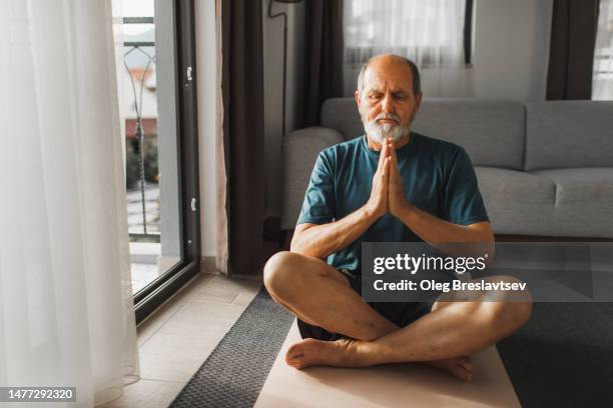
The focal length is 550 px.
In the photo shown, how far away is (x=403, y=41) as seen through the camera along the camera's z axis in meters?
3.72

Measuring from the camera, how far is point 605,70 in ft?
11.9

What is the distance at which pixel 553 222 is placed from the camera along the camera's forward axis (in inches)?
107

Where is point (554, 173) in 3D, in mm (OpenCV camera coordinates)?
(1339, -165, 2977)

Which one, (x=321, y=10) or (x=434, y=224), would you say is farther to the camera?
(x=321, y=10)

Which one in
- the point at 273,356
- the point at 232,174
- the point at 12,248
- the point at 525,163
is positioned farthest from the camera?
the point at 525,163

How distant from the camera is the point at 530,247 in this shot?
2844 millimetres

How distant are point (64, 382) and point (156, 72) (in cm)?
161

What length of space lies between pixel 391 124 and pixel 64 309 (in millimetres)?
969

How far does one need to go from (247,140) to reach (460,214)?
137cm

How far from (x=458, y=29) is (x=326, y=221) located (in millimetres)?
2587

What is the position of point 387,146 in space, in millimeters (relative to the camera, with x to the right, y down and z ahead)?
(212, -151, 1448)

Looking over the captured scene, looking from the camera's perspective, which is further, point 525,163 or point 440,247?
point 525,163

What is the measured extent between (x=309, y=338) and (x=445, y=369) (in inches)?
15.7

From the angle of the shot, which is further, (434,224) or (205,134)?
(205,134)

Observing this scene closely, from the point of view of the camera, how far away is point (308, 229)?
157 cm

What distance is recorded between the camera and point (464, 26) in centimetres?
372

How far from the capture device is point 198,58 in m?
2.56

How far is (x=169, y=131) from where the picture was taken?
260 cm

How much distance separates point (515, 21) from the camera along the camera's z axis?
370 centimetres

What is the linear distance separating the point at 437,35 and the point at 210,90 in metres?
1.82

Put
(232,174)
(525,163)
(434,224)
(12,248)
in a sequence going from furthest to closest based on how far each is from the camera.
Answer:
(525,163) → (232,174) → (434,224) → (12,248)

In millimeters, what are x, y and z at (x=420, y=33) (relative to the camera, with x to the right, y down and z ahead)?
(763, -1147, 3699)
